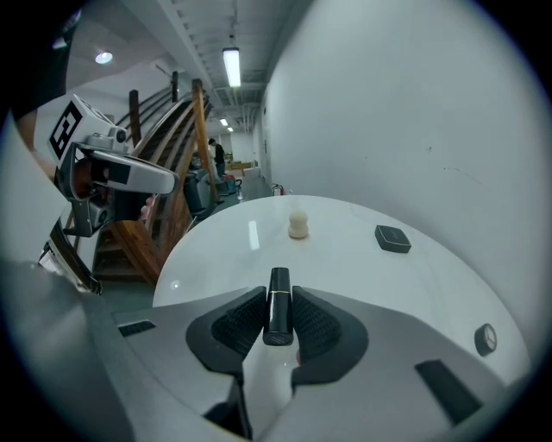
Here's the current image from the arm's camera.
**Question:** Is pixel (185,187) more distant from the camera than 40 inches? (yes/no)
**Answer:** Yes

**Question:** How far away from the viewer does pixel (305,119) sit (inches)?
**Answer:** Approximately 34.8 inches

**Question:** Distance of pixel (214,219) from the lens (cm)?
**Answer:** Approximately 34.6 centimetres

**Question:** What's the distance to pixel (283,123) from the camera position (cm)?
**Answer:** Approximately 144.4 centimetres

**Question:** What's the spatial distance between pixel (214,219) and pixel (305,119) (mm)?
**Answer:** Approximately 1059 millimetres

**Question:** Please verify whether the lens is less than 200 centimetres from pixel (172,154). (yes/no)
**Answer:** Yes

